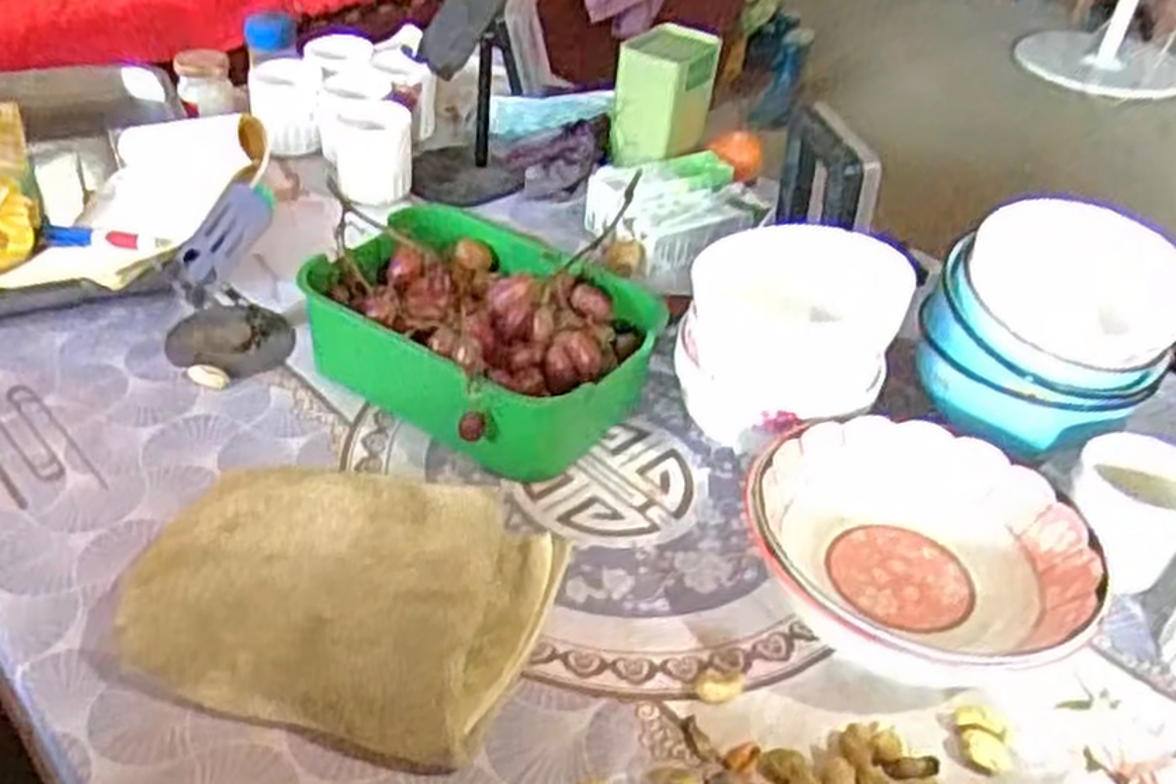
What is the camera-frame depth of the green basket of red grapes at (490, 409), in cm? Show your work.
Edge pixels: (311, 260), (628, 418)
Actual span across the view ≈ 23.6 cm
Span in pixels = √((628 − 311)² + (418 − 260)²) = 354 px
Focal length ≈ 1040 px
Distance = focal length × actual span / span in pixels = 1040 × 23.6 / 354 = 69.3 cm
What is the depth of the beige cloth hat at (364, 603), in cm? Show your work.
Edge pixels: (152, 537), (533, 652)
Actual span across the view ≈ 20.5 cm
Span in pixels = √((533 − 152)² + (652 − 537)²) = 398 px
Distance = focal length × actual span / span in pixels = 1040 × 20.5 / 398 = 53.6 cm
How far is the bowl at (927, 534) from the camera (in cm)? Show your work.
Edge pixels: (757, 550), (1104, 552)
Actual span across the view ≈ 18.6 cm
Span in pixels = √((1104 − 757)² + (552 − 550)²) = 347 px
Distance = focal length × actual span / span in pixels = 1040 × 18.6 / 347 = 55.7 cm
